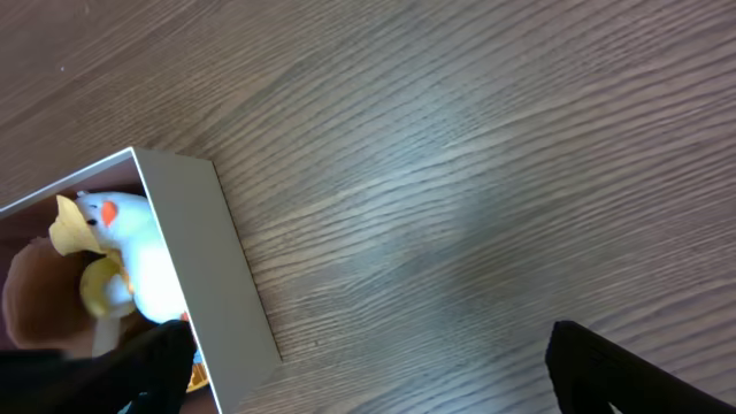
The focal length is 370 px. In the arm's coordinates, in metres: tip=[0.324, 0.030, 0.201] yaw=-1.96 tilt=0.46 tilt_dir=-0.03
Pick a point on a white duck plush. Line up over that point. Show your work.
White duck plush: pixel (116, 212)
Going straight down, the gripper lands at: (411, 248)
Offset right in the picture ~ -0.223 m
Offset up in the picture ~ 0.030 m
Picture right, in the arm's axes = (cos(yaw), sin(yaw)) = (cos(-1.96), sin(-1.96)) = (-0.379, -0.925)
Picture up, in the arm's axes = (-sin(yaw), cos(yaw)) = (0.925, -0.379)
Move = offset right * picture right + offset up * picture up = -0.223 * (-0.379, -0.925) + 0.030 * (0.925, -0.379) = (0.112, 0.195) m
Target = tip + move = (0.324, 0.030) + (0.112, 0.195) = (0.436, 0.225) m
Distance to move = sqrt(0.112**2 + 0.195**2) = 0.225 m
Lined up before moving (within 0.02 m)? 0.225 >= 0.02, so no
